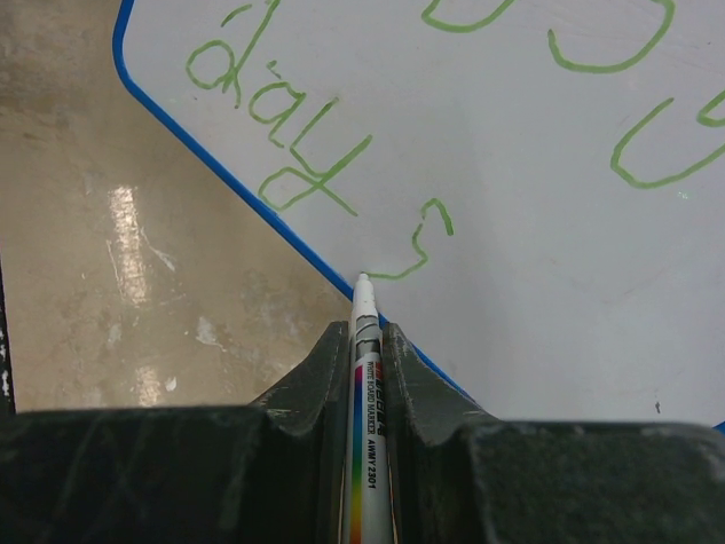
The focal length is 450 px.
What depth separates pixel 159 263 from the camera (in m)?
0.372

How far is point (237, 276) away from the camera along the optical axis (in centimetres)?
38.2

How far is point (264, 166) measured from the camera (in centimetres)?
20.4

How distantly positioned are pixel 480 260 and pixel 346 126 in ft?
0.255

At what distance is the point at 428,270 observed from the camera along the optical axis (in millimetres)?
195

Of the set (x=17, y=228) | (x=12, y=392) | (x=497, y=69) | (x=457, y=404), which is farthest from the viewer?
(x=17, y=228)

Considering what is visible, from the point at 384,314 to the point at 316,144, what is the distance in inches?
3.21

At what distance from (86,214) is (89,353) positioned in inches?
4.45

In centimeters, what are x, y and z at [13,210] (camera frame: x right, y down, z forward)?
(-27.8, -4.9, 36.0)

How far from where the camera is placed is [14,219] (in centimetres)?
35.9

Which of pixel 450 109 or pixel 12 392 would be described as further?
pixel 12 392

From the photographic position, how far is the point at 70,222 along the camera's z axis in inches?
14.42

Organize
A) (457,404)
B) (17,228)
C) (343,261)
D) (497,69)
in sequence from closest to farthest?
(457,404)
(497,69)
(343,261)
(17,228)

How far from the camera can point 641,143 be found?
0.151 metres

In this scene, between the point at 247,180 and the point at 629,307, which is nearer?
the point at 629,307

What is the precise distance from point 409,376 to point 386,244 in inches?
4.11

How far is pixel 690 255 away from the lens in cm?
16.0

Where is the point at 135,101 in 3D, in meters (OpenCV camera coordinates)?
(-0.200, -0.151, 0.400)

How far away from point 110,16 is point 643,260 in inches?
18.69

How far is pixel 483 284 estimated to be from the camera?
0.188m

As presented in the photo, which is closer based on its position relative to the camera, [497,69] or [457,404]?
[457,404]

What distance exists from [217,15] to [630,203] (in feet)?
0.592

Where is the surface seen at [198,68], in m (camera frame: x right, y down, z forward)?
(-0.072, -0.090, 0.200)
